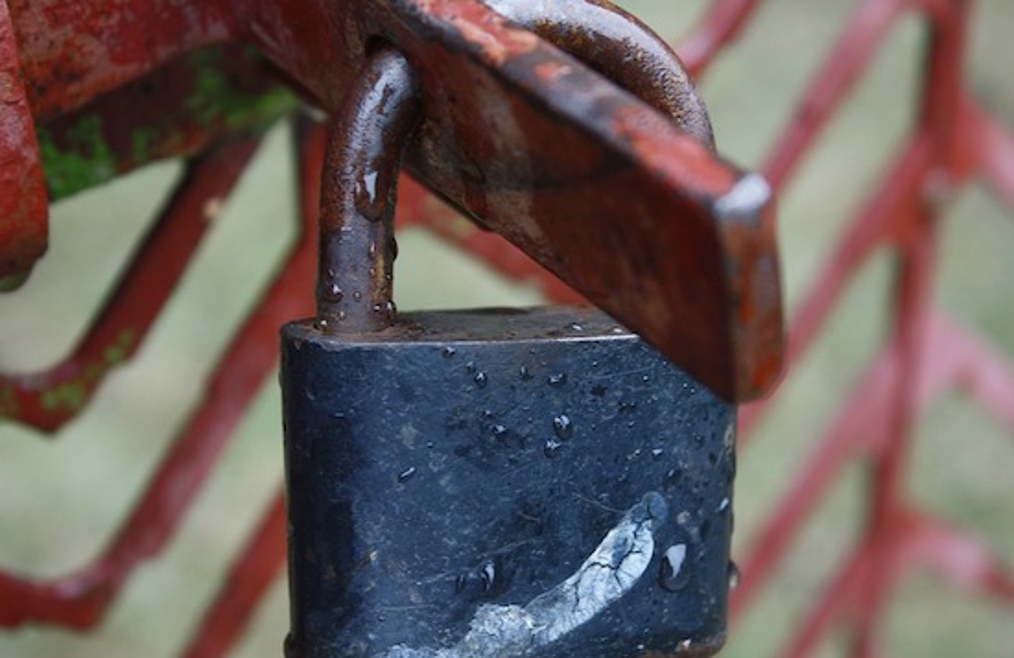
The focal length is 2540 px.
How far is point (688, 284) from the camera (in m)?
0.238
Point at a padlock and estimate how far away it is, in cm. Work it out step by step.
Pixel: (485, 454)
Edges: (325, 166), (651, 653)
Size in the image = sqrt((651 - 325)^2 + (653 - 166)^2) = 586 px
True size ≈ 6.5 cm
Distance = focal length * true size / size in the image = 2540 * 6.5 / 586 = 28.2 cm
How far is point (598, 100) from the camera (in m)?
0.244
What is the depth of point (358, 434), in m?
0.277
